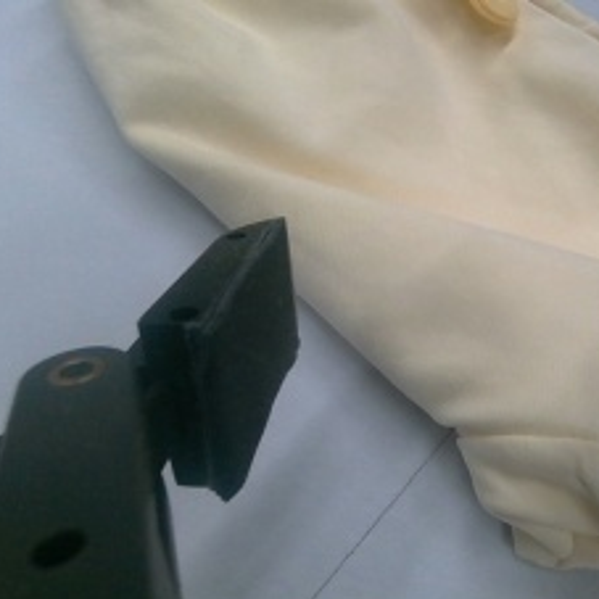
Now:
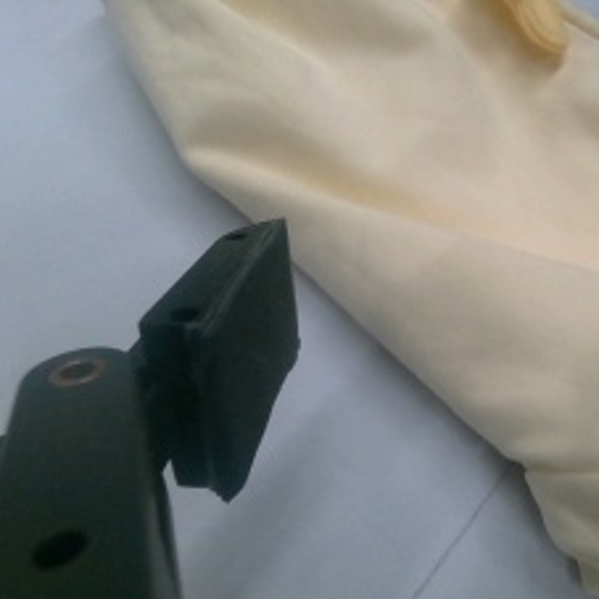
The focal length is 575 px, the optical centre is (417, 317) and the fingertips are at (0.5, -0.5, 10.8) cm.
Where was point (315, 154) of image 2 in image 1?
[254, 128]
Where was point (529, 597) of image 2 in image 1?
[460, 561]
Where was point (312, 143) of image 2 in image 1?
[251, 117]
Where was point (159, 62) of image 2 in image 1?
[98, 37]
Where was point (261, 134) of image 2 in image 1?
[199, 108]
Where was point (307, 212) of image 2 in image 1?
[246, 186]
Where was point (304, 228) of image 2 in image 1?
[242, 201]
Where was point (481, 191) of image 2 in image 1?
[427, 164]
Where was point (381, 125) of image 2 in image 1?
[323, 99]
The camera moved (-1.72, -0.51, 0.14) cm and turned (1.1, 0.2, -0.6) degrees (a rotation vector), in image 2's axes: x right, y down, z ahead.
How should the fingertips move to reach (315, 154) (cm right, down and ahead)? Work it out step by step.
Match in image 1: (254, 128)
Lens distortion: small
With the camera's turn undone = (254, 128) rotated by (-1.1, -0.2, 0.6) degrees = (255, 138)
Disparity in x = 255 - 315 = -60 px
Pixels from centre = 255 - 417 = -162 px
Depth = (focal length · move right - pixels from centre · move ahead) / disparity = (575 · (-1.72) - (-162) · 0.14) / (-60) = (-989 - (-22.68)) / (-60) = -966.32 / (-60) = 16.1 cm
Right of the camera = (x - centre x) · depth / focal length = (315 - 417) · 16.1 / 575 = -2.9 cm
Down from the camera = (y - centre y) · depth / focal length = (154 - 317) · 16.1 / 575 = -4.6 cm
Offset = (right, down, depth) - fingertips = (-2.9, -4.6, 16.1) - (0.5, -0.5, 10.8) = (-3.4, -4.1, 5.3) cm
Is that point where the fingertips would close? no
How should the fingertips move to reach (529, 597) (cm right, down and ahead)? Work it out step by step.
Match in image 1: (460, 561)
Lens distortion: small
With the camera's turn undone = (460, 561) rotated by (-1.1, -0.2, 0.6) degrees = (456, 575)
Disparity in x = 456 - 529 = -73 px
Pixels from centre = 456 - 417 = 39 px
Depth = (focal length · move right - pixels from centre · move ahead) / disparity = (575 · (-1.72) - 39 · 0.14) / (-73) = (-989 - 5.46) / (-73) = -994.46 / (-73) = 13.6 cm
Right of the camera = (x - centre x) · depth / focal length = (529 - 417) · 13.6 / 575 = 2.6 cm
Down from the camera = (y - centre y) · depth / focal length = (597 - 317) · 13.6 / 575 = 6.6 cm
Offset = (right, down, depth) - fingertips = (2.6, 6.6, 13.6) - (0.5, -0.5, 10.8) = (2.1, 7.1, 2.8) cm
Is that point where the fingertips would close? no
